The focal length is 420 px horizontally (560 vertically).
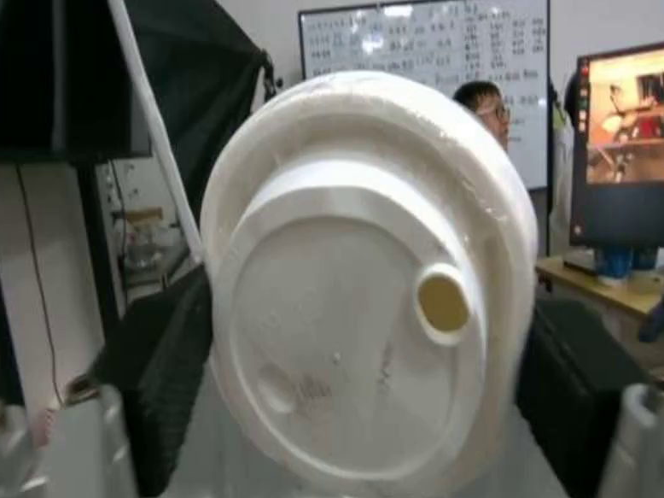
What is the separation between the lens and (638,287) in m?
1.118

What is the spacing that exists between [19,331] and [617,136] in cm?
140.3

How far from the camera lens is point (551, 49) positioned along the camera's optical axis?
2569mm

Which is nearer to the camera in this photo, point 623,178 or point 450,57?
point 623,178

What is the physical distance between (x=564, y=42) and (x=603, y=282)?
1833 mm

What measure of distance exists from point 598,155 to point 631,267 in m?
0.294

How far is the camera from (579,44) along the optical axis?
2.595 m

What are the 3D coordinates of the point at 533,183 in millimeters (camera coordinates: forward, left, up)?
(2652, -1266, 309)

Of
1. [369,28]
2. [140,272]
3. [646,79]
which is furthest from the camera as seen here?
[369,28]

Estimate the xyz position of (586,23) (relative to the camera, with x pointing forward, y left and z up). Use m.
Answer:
(2.580, -1.540, 1.024)

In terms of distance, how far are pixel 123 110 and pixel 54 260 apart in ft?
1.163

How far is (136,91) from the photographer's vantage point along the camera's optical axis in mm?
994

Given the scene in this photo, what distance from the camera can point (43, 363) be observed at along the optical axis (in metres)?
0.860

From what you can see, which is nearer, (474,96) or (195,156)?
(195,156)

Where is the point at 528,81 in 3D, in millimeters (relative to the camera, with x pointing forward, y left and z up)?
(2527, -1171, 750)

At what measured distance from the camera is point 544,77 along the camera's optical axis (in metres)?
2.540

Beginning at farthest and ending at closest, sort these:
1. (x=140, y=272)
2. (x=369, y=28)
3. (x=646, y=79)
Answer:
(x=369, y=28) > (x=140, y=272) > (x=646, y=79)

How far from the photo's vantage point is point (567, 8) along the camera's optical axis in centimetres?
255.3

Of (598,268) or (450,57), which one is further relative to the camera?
(450,57)

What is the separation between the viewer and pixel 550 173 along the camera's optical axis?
8.633 feet

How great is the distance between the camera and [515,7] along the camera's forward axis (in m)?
2.457

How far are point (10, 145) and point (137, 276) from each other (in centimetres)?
92.1

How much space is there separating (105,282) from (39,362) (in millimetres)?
340
